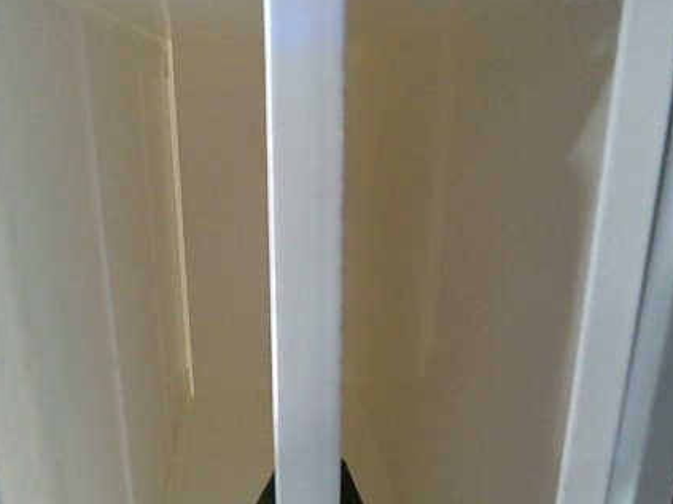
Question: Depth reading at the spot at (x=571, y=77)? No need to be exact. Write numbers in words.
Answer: fourteen centimetres

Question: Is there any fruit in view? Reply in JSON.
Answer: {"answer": "no"}

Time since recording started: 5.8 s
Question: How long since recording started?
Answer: 5.8 seconds

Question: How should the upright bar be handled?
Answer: Approach it slowly and grip it gently by its side edges, without bumping the panels behind it.

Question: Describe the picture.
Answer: A close view of a pale upright bar in front of what looks like an empty, cream-coloured interior with plain walls.

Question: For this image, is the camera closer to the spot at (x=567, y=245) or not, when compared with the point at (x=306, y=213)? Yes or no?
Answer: no

